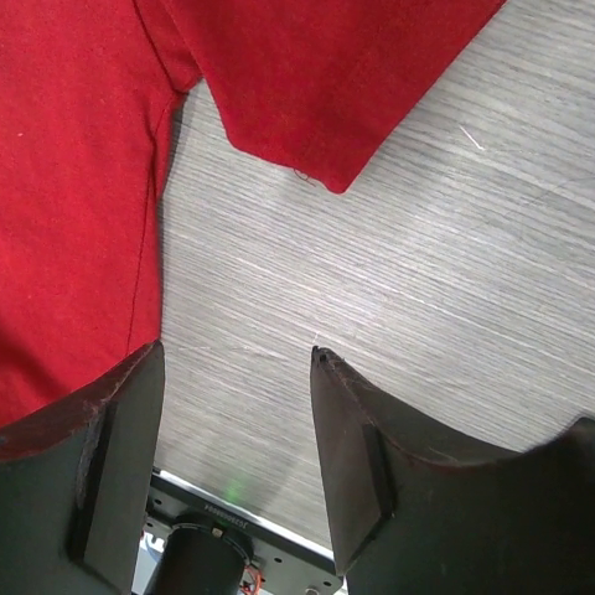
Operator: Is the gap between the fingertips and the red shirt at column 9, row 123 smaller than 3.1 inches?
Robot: Nope.
